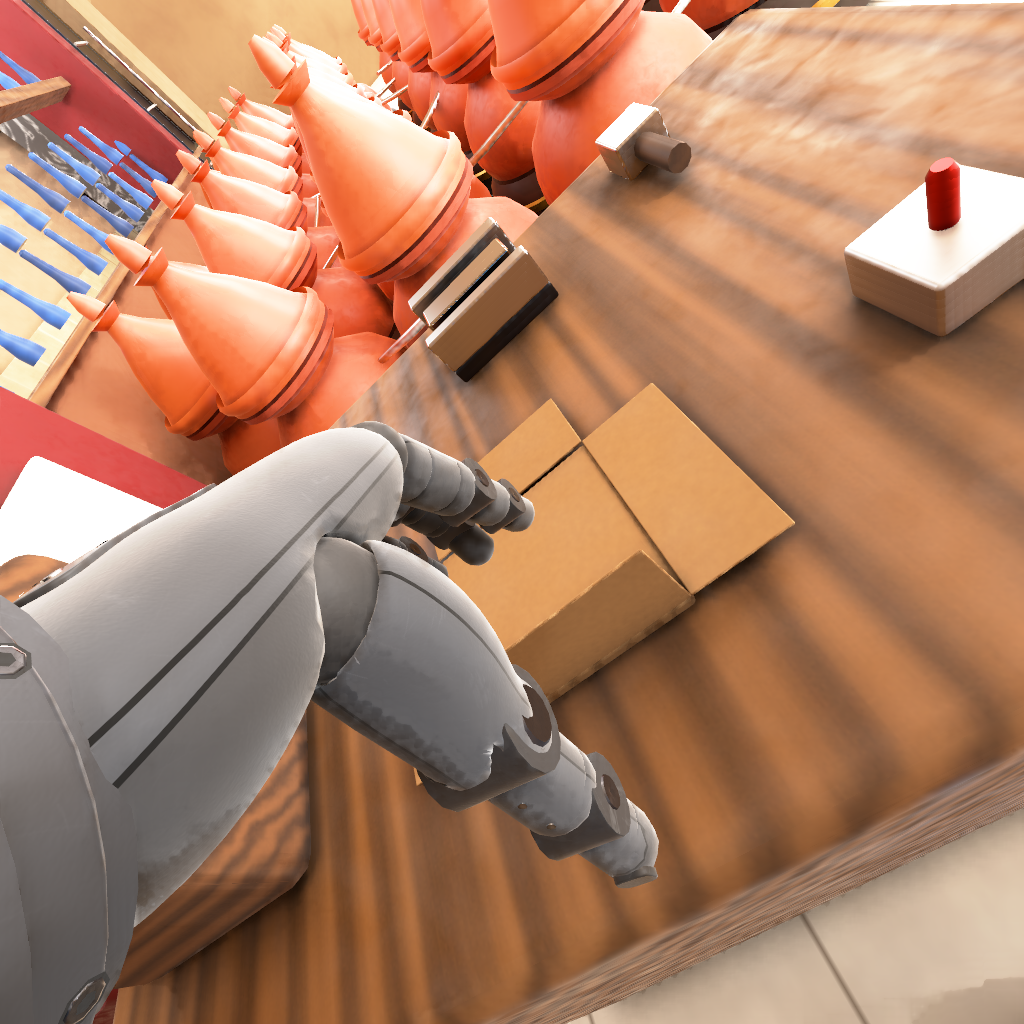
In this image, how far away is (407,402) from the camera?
56.9cm

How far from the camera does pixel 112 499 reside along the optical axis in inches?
43.71

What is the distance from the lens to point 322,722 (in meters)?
0.41

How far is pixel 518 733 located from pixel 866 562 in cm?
20.9

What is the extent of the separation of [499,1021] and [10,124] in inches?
262.16

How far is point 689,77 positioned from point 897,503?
50.5cm

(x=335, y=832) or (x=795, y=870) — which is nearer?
(x=795, y=870)

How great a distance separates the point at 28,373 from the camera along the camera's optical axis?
2.92 metres

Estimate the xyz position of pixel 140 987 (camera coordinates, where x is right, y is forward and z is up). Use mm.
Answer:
(-288, 406, -369)

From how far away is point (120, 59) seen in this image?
4086mm

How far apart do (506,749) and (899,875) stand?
0.95 metres

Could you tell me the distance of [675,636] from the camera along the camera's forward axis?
0.895 feet

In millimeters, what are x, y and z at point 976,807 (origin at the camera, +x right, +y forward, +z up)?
(301, 339, -191)

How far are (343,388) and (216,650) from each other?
1541 millimetres

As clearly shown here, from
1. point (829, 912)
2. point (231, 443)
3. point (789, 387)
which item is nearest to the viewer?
point (789, 387)

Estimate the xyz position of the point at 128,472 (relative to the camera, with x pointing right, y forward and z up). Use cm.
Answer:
(-92.1, 125.7, 9.5)

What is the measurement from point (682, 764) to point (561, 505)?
16.8 centimetres

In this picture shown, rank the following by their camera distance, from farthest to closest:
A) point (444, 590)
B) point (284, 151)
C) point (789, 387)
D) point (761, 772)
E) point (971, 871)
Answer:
point (284, 151) → point (971, 871) → point (789, 387) → point (761, 772) → point (444, 590)

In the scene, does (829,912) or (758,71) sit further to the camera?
(829,912)

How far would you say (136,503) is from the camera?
1152mm

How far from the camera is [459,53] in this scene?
173.5 centimetres

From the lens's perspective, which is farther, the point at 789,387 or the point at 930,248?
the point at 789,387

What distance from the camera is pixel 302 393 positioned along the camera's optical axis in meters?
1.45
